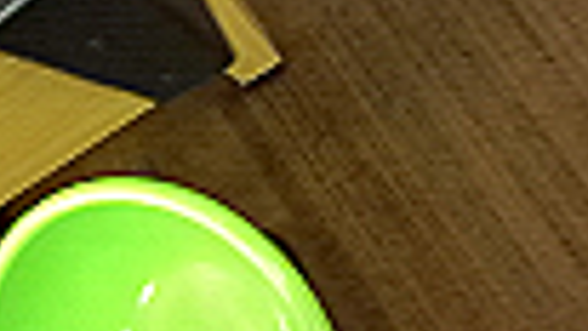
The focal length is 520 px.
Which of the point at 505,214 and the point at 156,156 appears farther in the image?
the point at 156,156

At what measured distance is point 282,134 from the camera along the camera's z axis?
3.068 ft

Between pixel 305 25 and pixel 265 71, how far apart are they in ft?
0.430

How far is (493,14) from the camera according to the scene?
86.5cm

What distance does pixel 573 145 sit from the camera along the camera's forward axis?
2.759 ft

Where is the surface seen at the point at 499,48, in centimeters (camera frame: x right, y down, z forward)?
(32.5, -18.5, 86.2)

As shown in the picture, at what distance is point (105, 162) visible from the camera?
101.7 cm

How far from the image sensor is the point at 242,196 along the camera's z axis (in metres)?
0.951

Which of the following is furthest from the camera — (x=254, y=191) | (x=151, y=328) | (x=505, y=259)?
(x=254, y=191)

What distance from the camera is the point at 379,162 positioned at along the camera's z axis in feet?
2.944

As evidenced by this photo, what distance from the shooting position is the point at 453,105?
0.874 metres

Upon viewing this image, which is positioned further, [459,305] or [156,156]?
[156,156]

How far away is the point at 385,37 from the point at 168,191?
2.577 ft

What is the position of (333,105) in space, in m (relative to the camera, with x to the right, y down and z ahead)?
(0.068, -0.103, 0.915)

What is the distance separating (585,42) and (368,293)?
522 mm

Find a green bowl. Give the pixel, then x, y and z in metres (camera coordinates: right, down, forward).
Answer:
[151,322], at (-0.054, 0.059, 0.188)

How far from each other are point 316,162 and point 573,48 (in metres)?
0.434

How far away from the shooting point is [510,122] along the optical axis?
2.814 feet
